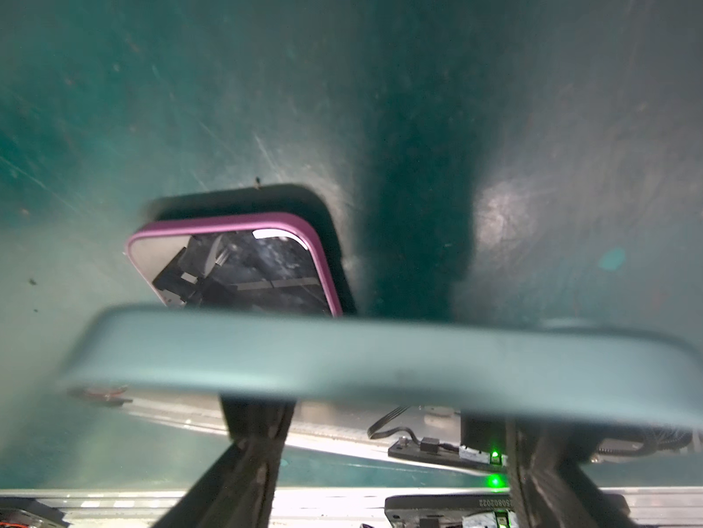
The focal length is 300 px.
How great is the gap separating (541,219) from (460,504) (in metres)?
0.263

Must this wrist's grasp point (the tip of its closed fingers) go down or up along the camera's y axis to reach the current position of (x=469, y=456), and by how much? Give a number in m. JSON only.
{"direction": "down", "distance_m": 0.075}

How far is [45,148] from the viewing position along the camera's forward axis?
0.364 ft

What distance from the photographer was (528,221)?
92mm

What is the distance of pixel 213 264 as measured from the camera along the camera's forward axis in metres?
0.119

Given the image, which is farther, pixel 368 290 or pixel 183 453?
pixel 183 453

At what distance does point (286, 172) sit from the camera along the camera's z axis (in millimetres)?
99

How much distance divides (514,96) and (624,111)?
0.099 feet

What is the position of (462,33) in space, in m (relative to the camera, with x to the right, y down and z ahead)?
(0.027, -0.053, 0.068)

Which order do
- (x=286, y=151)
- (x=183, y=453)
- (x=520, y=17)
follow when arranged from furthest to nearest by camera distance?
(x=183, y=453) → (x=286, y=151) → (x=520, y=17)

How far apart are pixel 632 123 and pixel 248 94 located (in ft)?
0.353

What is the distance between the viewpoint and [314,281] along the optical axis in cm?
11.3

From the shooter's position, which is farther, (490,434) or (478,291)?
(478,291)

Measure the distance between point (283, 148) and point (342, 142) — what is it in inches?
0.75

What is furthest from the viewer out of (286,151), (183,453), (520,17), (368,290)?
(183,453)

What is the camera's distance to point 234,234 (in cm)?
10.5

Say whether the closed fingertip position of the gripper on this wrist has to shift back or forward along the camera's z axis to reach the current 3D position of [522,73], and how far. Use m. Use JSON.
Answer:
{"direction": "back", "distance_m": 0.025}

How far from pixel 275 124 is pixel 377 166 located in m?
0.032

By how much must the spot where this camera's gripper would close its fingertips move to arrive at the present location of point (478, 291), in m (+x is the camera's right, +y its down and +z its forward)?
(0.039, -0.037, 0.018)

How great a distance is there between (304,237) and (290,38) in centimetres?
5.1

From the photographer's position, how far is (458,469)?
0.681 feet

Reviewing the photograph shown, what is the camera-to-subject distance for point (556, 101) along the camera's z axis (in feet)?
0.235

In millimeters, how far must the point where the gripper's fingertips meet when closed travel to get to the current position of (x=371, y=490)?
214

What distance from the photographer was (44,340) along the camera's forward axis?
18.6 centimetres

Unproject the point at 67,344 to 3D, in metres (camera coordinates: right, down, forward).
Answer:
(-0.152, 0.041, 0.186)

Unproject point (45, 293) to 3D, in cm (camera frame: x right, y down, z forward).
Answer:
(-14.0, 1.2, 16.0)
